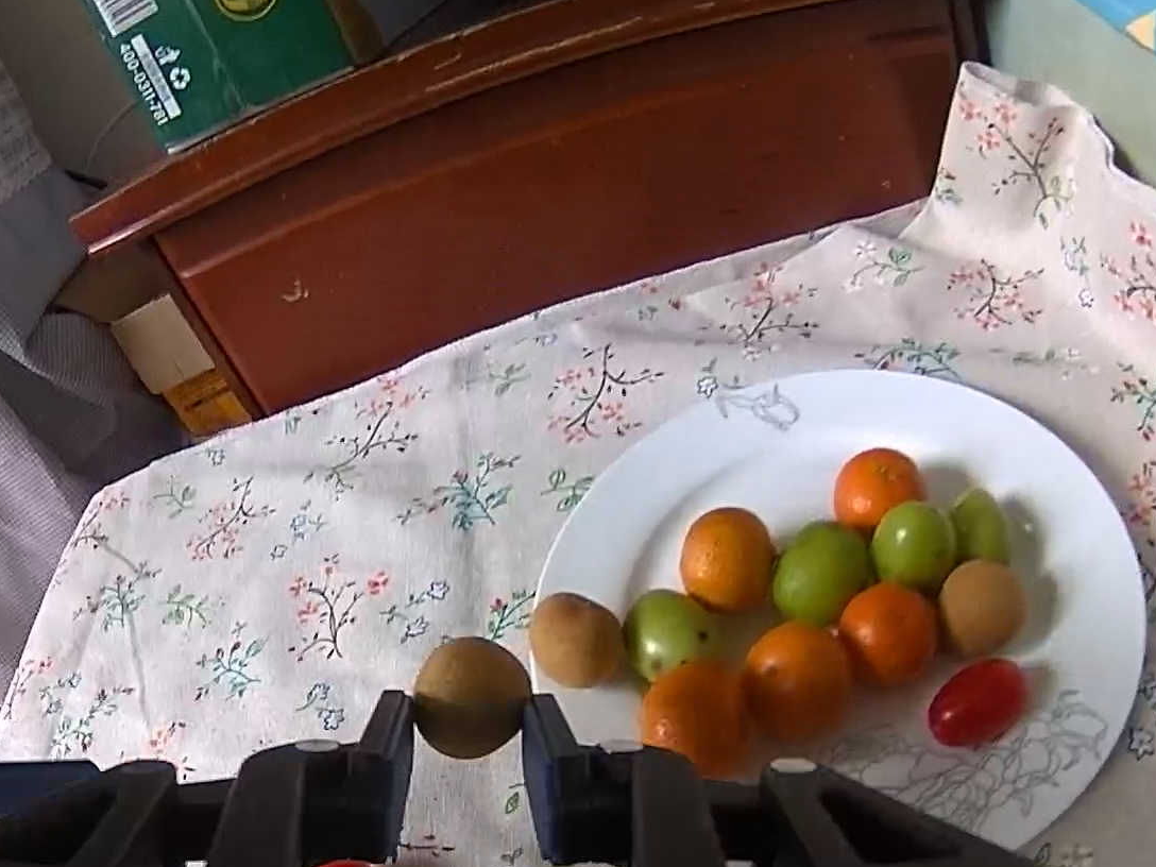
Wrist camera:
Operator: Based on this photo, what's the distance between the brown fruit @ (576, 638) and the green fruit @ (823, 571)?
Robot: Roughly 7.6 cm in a straight line.
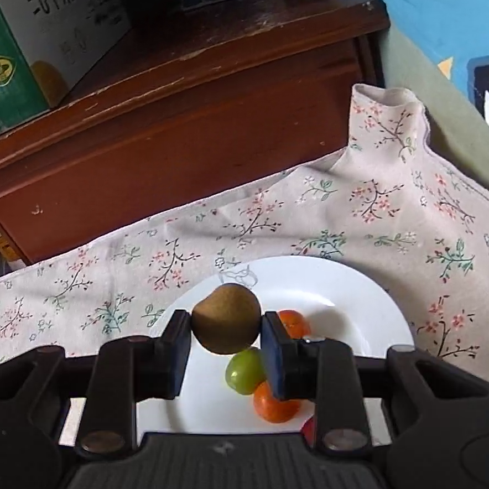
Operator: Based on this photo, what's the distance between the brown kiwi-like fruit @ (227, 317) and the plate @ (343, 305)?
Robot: Roughly 17.2 cm in a straight line.
